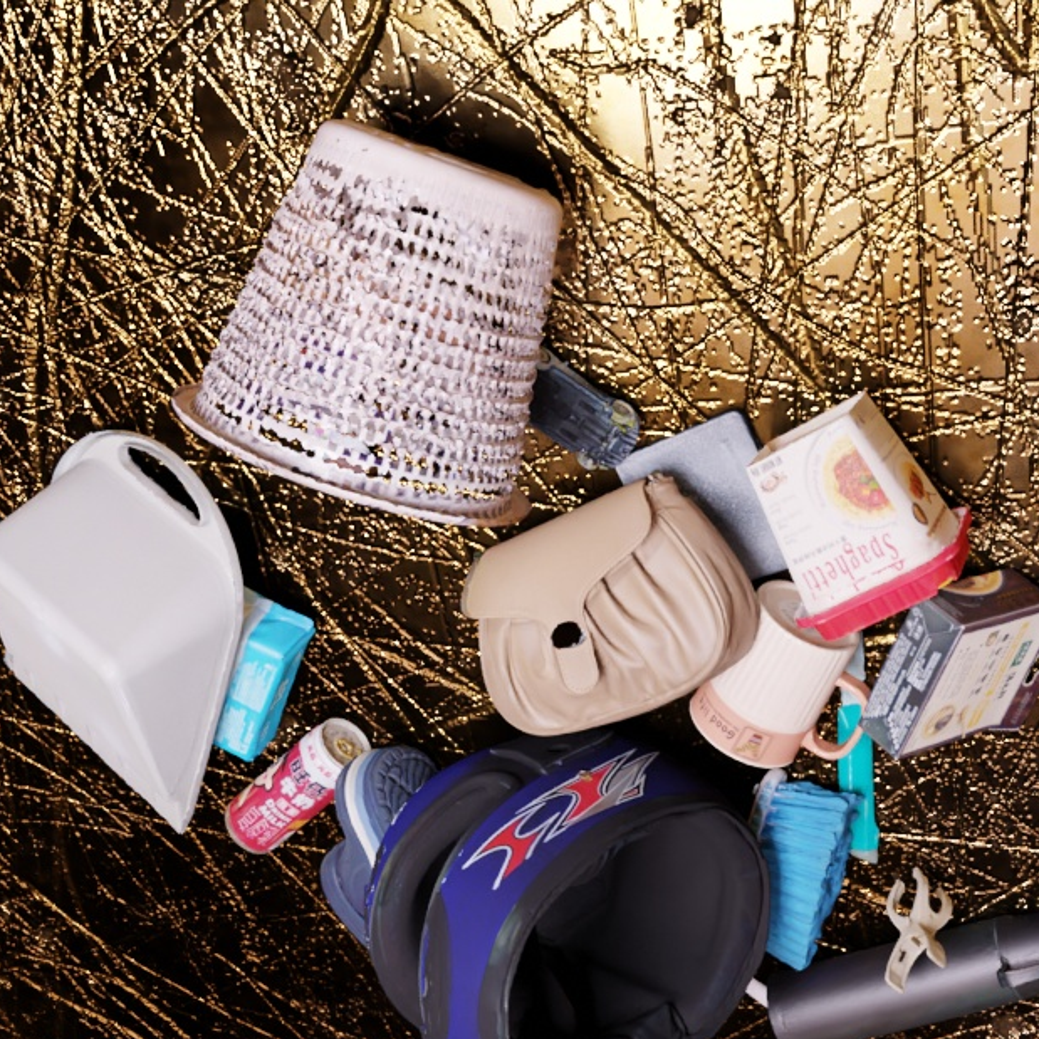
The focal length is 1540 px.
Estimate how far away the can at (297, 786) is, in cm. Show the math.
Edge pixels: (234, 841), (360, 729)
True size ≈ 13.5 cm
Apparent size = √((360 − 234)² + (841 − 729)²) = 169 px
Distance = focal length × true size ÷ apparent size = 1540 × 13.5 ÷ 169 = 123.0 cm
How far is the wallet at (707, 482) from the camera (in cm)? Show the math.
Edge pixels: (693, 426), (758, 581)
True size ≈ 11.5 cm
Apparent size = √((758 − 693)² + (581 − 426)²) = 168 px
Distance = focal length × true size ÷ apparent size = 1540 × 11.5 ÷ 168 = 105.4 cm
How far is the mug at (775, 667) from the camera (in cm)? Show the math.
Edge pixels: (796, 588), (705, 739)
True size ≈ 12.2 cm
Apparent size = √((796 − 705)² + (739 − 588)²) = 176 px
Distance = focal length × true size ÷ apparent size = 1540 × 12.2 ÷ 176 = 106.8 cm
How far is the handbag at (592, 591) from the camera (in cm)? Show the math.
Edge pixels: (483, 680), (739, 561)
True size ≈ 19.2 cm
Apparent size = √((739 − 483)² + (680 − 561)²) = 282 px
Distance = focal length × true size ÷ apparent size = 1540 × 19.2 ÷ 282 = 104.9 cm
